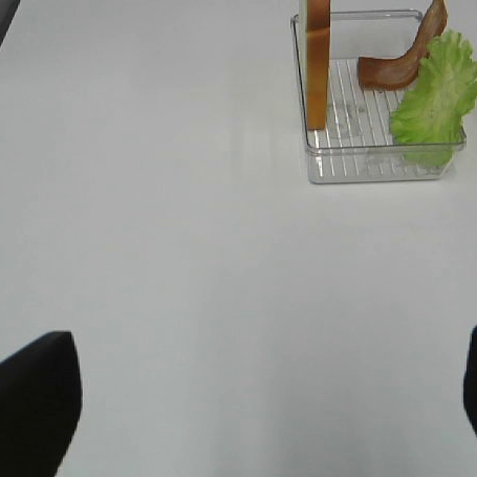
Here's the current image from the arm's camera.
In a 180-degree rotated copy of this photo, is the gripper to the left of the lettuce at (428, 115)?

no

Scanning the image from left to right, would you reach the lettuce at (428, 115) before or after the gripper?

after

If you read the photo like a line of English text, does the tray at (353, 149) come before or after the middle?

after

